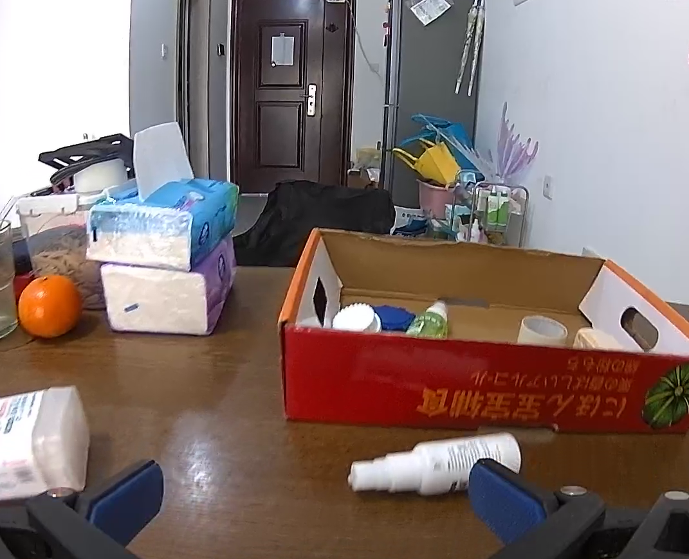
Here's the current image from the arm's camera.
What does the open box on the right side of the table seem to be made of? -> It seems to be made of cardboard.
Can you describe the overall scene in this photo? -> A shiny brown table in a home holds an open box with a few small items inside, along with tissue packs, a round fruit and some bottles. Two dark gripper fingers with blue pads reach in from the bottom edge. Behind the table are a door, pale walls and assorted household things.
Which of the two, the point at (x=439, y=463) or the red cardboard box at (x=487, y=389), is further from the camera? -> That would be the red cardboard box.
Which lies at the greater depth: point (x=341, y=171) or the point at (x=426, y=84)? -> Point (x=341, y=171) sits farther back.
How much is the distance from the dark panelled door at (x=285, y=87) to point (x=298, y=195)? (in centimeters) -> Roughly 314 cm.
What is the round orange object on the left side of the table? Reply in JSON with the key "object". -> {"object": "orange fruit"}
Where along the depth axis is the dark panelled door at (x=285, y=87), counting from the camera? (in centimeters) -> 444 cm, roughly.
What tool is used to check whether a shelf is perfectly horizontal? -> A spirit level
